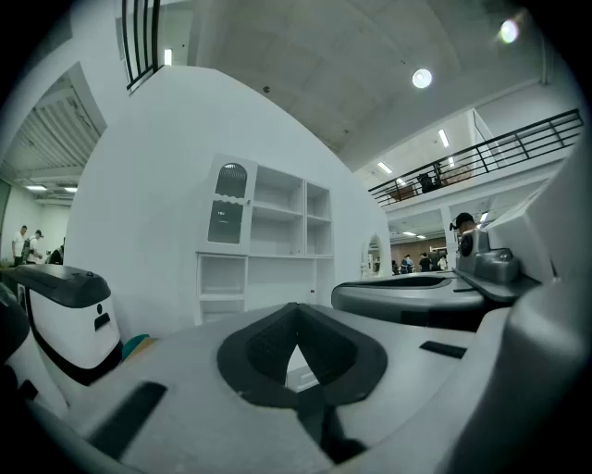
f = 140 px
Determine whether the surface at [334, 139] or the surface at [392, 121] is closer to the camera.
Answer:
surface at [392, 121]
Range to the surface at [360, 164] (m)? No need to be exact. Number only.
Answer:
4.4
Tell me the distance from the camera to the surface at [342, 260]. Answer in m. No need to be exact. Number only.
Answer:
1.5
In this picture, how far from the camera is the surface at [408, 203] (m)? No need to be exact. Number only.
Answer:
3.4
